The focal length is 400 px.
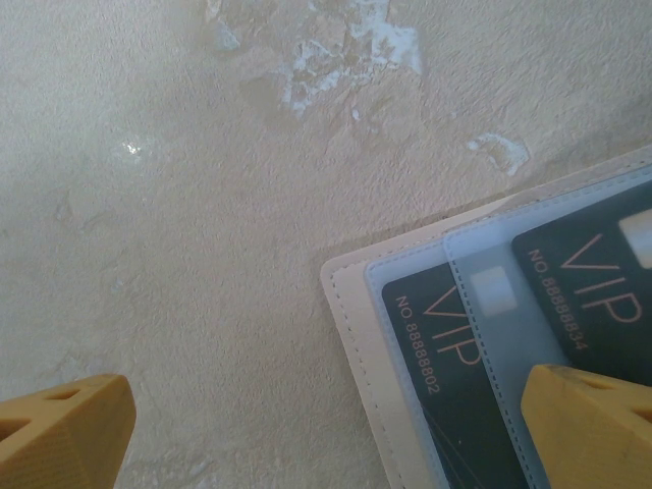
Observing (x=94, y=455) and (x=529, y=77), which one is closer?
(x=94, y=455)

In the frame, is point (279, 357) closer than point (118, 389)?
No

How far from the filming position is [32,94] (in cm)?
14.7

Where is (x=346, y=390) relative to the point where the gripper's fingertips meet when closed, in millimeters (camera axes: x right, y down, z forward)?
(6, 8, 18)

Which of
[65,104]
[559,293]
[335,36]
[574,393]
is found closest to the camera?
[574,393]

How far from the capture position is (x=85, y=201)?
13.9 cm

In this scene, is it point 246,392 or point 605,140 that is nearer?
point 605,140

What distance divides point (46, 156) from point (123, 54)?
4.7 cm

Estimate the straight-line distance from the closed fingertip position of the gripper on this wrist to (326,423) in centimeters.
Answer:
2.6

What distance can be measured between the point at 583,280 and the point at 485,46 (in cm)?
6.6

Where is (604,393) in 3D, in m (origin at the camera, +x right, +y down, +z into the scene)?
(0.053, 0.028, 0.073)

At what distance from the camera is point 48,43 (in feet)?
0.480

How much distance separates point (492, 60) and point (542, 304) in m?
0.065

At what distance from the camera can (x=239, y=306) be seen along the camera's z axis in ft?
0.399

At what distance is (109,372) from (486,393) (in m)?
0.118

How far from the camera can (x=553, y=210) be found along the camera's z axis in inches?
3.90

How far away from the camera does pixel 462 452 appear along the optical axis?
0.102 meters

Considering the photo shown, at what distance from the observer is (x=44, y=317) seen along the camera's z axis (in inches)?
5.56

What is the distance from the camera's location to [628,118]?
0.097 meters

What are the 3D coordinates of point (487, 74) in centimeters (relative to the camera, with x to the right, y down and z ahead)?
(4.4, -4.5, 10.6)

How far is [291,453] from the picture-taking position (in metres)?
0.115

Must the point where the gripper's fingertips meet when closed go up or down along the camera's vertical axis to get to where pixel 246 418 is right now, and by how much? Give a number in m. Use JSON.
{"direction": "down", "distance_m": 0.019}

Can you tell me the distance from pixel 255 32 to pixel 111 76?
0.181 ft

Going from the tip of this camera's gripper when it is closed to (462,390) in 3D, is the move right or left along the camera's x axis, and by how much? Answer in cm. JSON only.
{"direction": "right", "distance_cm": 3.5}

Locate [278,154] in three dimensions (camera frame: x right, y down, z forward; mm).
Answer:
(-13, -27, 120)

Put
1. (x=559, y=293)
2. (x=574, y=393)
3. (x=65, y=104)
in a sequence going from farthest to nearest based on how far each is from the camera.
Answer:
(x=65, y=104)
(x=559, y=293)
(x=574, y=393)

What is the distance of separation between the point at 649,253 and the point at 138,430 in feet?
0.505
